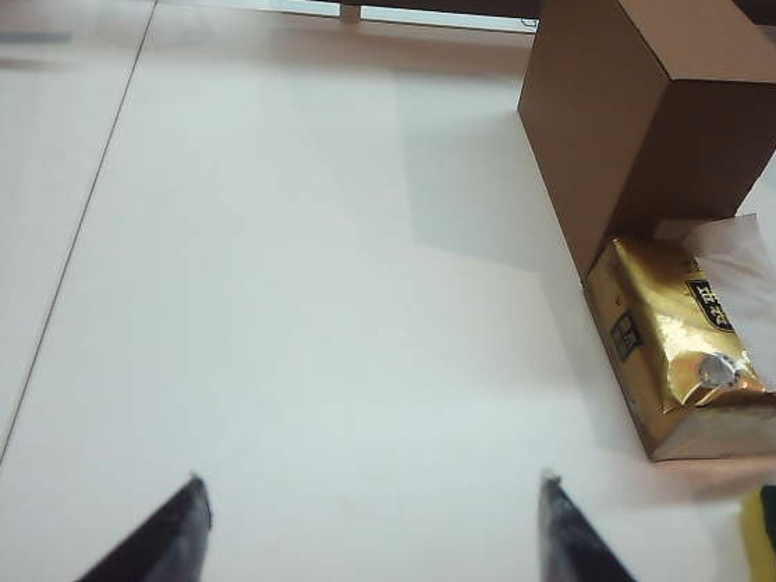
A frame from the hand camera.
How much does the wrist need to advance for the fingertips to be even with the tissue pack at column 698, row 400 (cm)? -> 20.1 cm forward.
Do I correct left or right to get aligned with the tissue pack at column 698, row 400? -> My answer: right.
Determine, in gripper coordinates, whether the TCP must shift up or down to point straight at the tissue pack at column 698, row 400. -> Go down.
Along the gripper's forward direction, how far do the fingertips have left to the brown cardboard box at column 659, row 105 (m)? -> Looks like 0.298 m.
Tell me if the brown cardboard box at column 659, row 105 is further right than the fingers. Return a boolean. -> True
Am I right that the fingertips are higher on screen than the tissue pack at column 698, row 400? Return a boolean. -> False.
